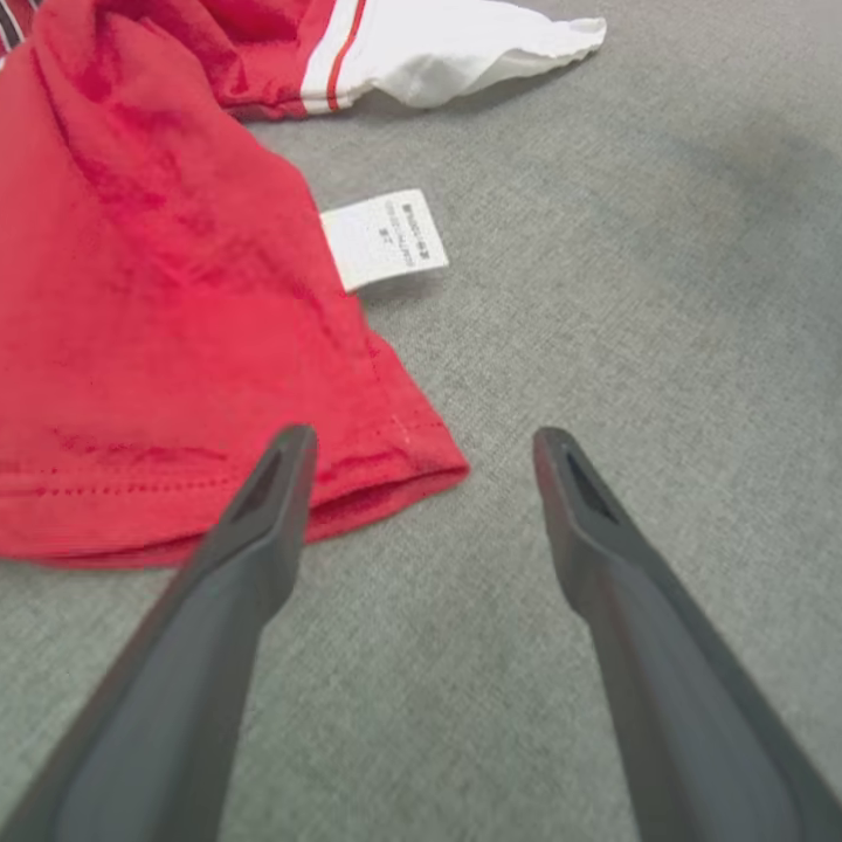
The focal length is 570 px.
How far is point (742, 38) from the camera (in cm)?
29.2
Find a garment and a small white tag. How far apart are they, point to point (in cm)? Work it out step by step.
Garment: at (29, 317), depth ≈ 13.6 cm
Small white tag: at (378, 229), depth ≈ 16.1 cm
Offset in the image plane ≈ 8.6 cm
Depth offset = 16.1 - 13.6 = 2.5 cm
Distance = √(offset in the image plane² + depth offset²) = √(8.6² + 2.5²) = 9.0 cm
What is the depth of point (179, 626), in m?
0.066
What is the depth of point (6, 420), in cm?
12.3
